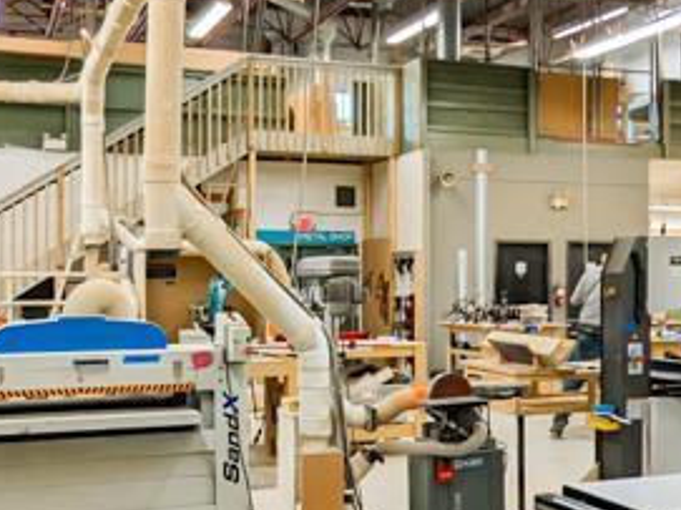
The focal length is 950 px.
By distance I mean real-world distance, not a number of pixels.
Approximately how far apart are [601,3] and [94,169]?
1123cm

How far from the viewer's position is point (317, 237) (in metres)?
12.9

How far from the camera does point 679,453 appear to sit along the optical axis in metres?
4.72

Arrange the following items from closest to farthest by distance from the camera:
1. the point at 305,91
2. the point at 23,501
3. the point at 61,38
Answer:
1. the point at 23,501
2. the point at 305,91
3. the point at 61,38

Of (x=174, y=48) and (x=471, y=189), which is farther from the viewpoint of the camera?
(x=471, y=189)

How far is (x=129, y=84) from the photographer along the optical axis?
15.0 metres

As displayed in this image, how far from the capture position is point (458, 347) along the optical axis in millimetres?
10665

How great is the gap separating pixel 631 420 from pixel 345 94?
922 centimetres

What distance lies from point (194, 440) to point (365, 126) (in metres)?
9.48

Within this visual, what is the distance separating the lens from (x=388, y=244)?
1304 centimetres

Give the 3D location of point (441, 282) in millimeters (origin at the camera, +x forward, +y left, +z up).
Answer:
(12338, -1313, -397)

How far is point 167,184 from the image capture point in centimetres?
488

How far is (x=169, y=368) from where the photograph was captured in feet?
12.6

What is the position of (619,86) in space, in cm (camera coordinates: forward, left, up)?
(1395, -401, 235)

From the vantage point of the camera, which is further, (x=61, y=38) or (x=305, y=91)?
(x=61, y=38)

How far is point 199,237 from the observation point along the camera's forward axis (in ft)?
16.1

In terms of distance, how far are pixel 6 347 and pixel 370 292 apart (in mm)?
9675

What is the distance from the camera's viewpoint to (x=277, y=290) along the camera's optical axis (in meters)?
4.78

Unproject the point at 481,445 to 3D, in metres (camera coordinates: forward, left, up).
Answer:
(4.24, -0.64, -0.88)

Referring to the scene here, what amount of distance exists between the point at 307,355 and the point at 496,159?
28.5ft

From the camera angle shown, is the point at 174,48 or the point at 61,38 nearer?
the point at 174,48

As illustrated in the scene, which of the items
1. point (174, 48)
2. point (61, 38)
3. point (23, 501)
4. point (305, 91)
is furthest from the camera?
point (61, 38)

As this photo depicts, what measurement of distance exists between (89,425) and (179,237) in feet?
4.73
